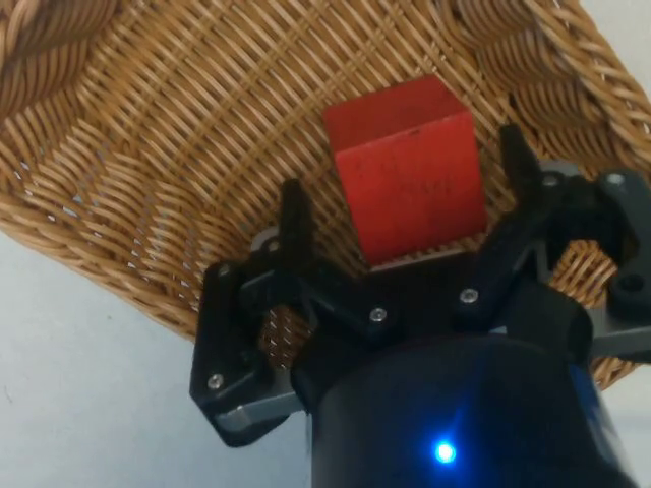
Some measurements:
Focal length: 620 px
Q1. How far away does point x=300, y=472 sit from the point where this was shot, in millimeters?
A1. Roughly 417 mm.

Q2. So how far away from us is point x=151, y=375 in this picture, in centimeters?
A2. Roughly 35.3 cm.

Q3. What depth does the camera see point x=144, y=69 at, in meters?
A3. Roughly 0.243 m.

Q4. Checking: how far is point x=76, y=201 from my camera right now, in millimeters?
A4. Roughly 233 mm.

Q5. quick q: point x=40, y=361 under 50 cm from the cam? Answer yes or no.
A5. Yes.

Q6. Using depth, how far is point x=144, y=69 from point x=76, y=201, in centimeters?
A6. Roughly 5.8 cm.

